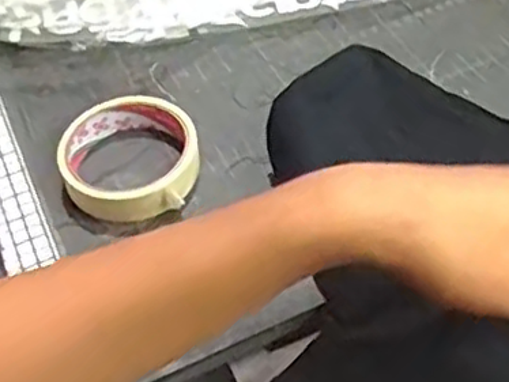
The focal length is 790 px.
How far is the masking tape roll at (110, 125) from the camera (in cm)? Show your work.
Opposite edges: (56, 159), (200, 159)
True size ≈ 9.4 cm
Apparent size = 200 - 56 = 144 px
Depth = focal length × true size / apparent size = 790 × 9.4 / 144 = 51.6 cm
